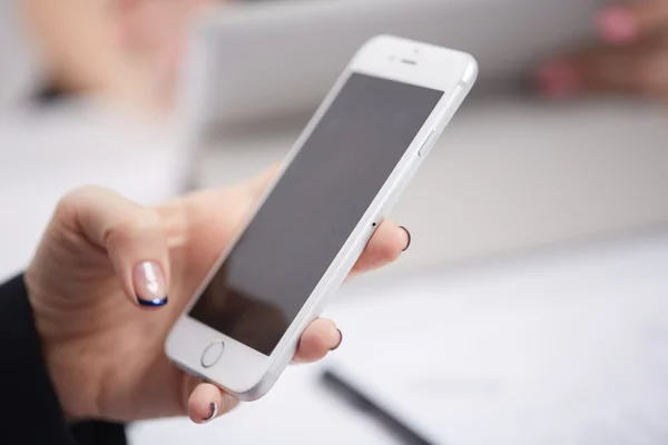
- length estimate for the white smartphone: 0.134m
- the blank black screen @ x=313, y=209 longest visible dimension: 0.102m
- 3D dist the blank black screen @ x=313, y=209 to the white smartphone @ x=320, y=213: 0.005m
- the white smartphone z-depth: 0.354m
